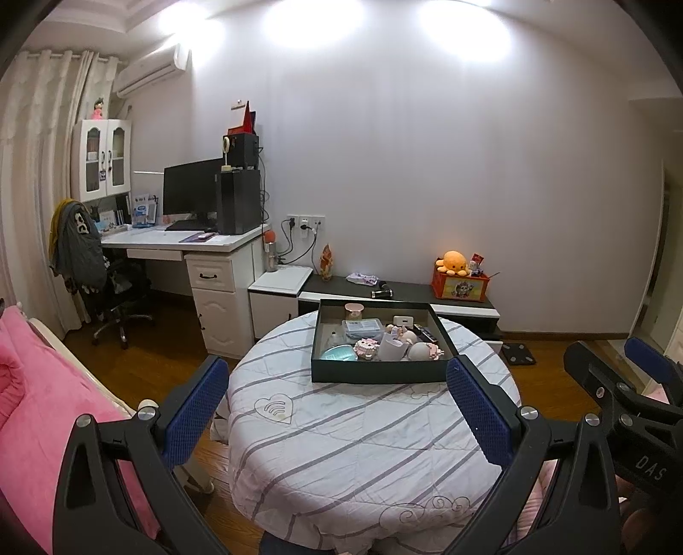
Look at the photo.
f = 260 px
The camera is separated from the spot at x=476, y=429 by 8 centimeters.
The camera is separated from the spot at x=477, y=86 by 116 centimeters.
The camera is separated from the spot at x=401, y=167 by 145 centimeters.
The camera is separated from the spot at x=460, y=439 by 32 centimeters.
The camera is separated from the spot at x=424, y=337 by 56 centimeters.
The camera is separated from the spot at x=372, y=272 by 172 centimeters.
